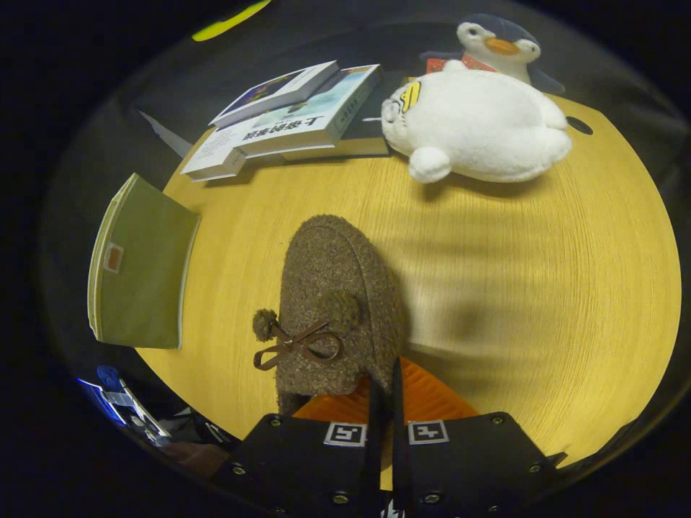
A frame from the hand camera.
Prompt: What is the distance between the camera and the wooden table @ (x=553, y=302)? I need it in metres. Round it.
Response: 0.16m.

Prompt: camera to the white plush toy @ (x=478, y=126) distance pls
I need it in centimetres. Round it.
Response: 14cm.

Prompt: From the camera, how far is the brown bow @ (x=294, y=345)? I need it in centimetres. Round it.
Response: 12cm.

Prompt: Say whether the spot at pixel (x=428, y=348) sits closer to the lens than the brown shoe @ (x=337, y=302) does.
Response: No.

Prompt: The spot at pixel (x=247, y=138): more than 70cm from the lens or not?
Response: No.

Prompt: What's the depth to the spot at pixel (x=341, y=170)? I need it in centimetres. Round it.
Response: 30cm.

